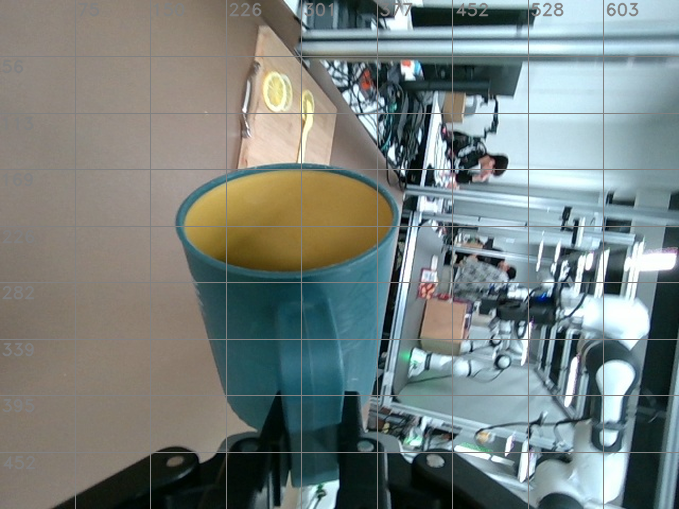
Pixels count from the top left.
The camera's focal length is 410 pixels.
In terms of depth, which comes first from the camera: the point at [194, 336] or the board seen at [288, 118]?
the point at [194, 336]
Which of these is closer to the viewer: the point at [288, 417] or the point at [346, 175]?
the point at [288, 417]
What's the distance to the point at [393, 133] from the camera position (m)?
1.448 m
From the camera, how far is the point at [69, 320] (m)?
0.402 m
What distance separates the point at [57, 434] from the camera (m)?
0.408 m
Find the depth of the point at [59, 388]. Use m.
0.403 m
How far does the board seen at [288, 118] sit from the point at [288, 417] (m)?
0.678 m
